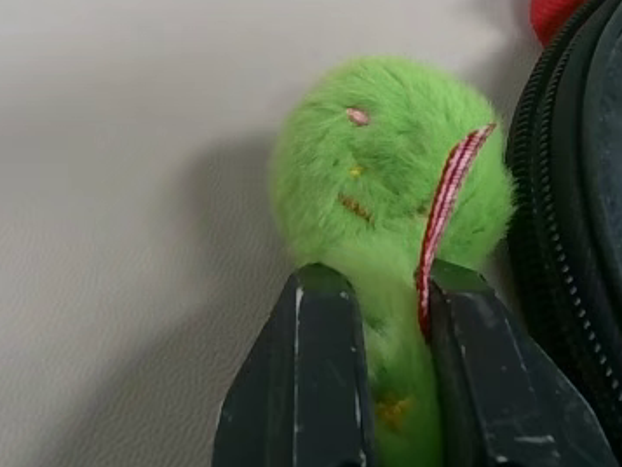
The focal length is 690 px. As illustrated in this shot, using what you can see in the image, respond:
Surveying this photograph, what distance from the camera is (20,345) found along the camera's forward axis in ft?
0.34

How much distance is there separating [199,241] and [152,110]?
1.15 inches

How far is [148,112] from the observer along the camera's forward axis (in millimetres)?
127

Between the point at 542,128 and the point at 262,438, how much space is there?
0.268ft

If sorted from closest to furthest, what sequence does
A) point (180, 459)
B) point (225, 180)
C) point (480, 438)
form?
point (480, 438), point (180, 459), point (225, 180)

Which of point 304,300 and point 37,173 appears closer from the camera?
point 304,300

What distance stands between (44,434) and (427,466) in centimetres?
5.7

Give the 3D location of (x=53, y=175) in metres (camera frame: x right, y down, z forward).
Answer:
(-0.044, -0.010, 0.118)

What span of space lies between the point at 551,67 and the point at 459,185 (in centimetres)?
4.8

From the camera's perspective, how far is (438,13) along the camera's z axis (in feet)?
0.49

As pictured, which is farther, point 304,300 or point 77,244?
point 77,244

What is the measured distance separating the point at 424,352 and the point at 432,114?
4.0 cm

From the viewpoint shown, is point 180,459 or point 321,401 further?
point 180,459

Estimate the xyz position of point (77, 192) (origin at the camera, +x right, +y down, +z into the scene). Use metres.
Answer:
(-0.040, -0.007, 0.117)

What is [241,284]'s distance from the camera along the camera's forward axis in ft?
0.37

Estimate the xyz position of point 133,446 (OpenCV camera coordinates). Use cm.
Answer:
(-2.5, 3.0, 9.8)

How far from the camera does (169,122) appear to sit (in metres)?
0.13

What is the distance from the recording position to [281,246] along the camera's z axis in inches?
4.55

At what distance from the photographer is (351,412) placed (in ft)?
0.21

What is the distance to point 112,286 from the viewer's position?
109mm

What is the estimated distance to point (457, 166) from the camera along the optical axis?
0.10 m

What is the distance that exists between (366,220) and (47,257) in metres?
0.05

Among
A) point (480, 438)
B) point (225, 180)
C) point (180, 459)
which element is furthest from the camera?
point (225, 180)
